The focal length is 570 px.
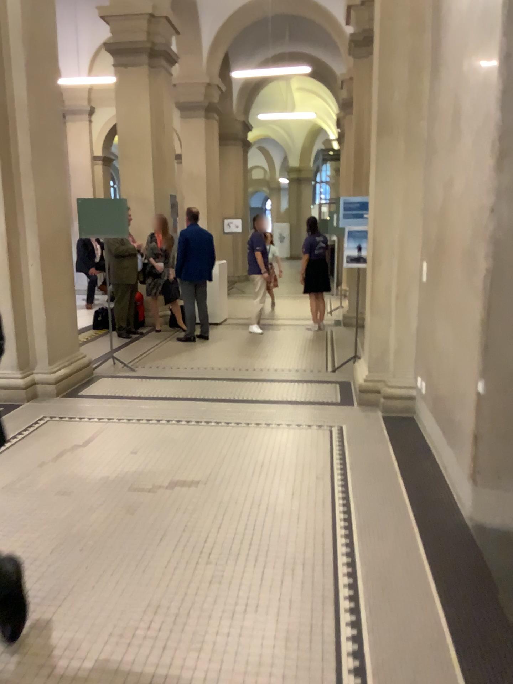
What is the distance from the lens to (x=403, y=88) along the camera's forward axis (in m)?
4.30

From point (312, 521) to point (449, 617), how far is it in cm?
85

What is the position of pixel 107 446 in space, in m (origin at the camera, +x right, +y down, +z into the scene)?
(-1.02, 0.77, 3.90)

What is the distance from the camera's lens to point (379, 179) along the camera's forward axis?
4.62 metres

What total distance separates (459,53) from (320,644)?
10.3ft

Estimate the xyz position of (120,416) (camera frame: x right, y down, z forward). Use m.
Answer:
(-1.07, 0.65, 4.50)

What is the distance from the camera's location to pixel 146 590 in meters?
2.34

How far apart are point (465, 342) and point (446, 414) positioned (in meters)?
0.73

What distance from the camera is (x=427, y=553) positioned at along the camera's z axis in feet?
8.55

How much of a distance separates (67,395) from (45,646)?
307cm

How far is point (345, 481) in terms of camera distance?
3.34 m

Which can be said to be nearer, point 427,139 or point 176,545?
point 176,545

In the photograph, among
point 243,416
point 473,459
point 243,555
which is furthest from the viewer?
point 243,416

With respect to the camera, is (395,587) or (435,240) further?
(435,240)

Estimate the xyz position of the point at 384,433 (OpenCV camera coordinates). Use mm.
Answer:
(943, 718, 4125)

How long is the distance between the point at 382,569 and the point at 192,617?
854 mm

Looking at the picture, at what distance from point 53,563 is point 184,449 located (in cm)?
142

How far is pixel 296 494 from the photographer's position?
125 inches

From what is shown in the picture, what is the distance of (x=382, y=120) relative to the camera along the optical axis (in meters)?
4.56

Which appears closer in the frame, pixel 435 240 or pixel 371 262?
pixel 435 240

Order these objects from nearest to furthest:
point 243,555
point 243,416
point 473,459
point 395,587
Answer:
point 395,587
point 243,555
point 473,459
point 243,416

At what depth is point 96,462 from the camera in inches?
143

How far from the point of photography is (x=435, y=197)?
385 centimetres
